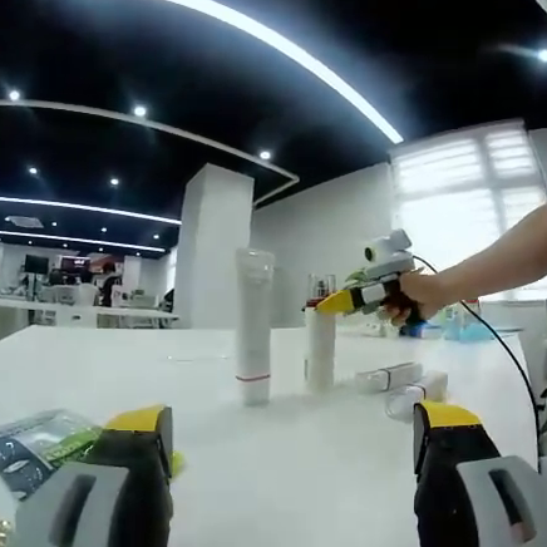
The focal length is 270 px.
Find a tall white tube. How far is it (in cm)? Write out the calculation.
Location: (254, 264)
Edges: (237, 326), (270, 326)
Size in the image = 270 − 237 = 33 px
Actual size ≈ 3.9 cm
Depth = focal length × actual size / size in the image = 270 × 3.9 / 33 = 31.9 cm
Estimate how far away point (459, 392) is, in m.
0.293
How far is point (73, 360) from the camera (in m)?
0.337
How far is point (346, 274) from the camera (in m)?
2.974
